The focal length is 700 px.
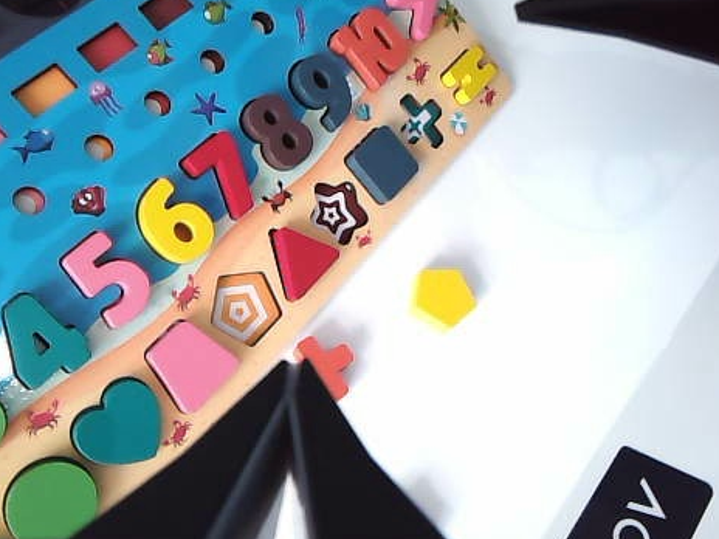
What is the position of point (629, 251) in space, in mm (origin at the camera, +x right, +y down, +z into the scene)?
(164, -11, 437)

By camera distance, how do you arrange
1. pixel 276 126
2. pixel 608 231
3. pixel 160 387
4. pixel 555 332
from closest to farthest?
pixel 160 387
pixel 276 126
pixel 555 332
pixel 608 231

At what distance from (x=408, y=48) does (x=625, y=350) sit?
0.697 ft

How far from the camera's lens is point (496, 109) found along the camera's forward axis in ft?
1.454

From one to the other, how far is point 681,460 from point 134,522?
43.8cm

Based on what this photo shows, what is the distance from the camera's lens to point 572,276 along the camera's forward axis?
0.416 meters

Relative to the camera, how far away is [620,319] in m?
0.415

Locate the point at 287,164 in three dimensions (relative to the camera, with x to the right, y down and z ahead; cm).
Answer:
(-3.6, -5.2, 34.9)

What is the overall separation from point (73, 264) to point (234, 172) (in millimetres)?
86

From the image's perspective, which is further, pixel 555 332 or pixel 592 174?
pixel 592 174

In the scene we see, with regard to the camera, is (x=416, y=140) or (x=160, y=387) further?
(x=416, y=140)

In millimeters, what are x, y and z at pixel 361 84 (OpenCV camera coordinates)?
(1, -102, 390)

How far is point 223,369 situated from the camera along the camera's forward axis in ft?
1.033

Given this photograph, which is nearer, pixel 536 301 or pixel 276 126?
pixel 276 126

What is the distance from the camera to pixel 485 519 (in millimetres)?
342

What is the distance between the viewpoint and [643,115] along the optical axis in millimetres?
488

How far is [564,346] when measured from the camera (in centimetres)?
39.6

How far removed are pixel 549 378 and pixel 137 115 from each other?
0.251 meters

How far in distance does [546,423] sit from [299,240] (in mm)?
161

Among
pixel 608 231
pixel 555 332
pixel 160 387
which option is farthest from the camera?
pixel 608 231

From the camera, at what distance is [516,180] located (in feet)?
1.413

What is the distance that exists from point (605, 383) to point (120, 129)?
0.940 feet

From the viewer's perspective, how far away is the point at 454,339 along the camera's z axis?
1.231 feet
